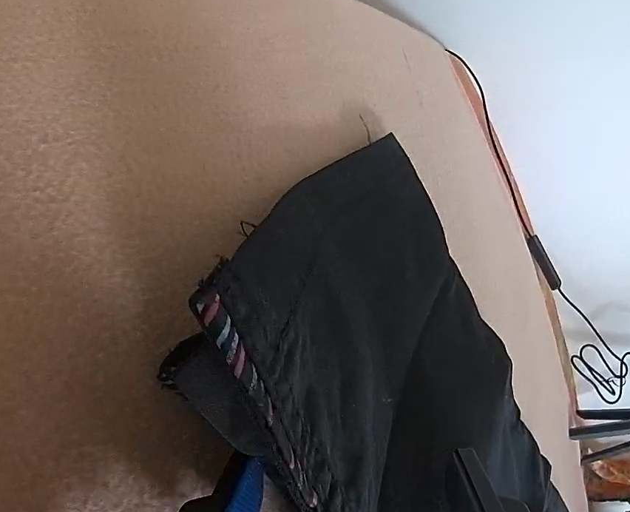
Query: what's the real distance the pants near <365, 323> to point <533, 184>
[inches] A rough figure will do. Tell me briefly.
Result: roughly 18 inches
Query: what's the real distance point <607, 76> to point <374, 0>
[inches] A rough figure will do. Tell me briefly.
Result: roughly 12 inches
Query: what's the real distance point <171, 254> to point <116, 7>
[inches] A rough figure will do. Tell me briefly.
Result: roughly 3 inches
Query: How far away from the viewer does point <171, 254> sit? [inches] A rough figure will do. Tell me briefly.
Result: Approximately 4 inches.
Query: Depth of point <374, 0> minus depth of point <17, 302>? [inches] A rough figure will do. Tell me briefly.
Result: 18 inches farther.
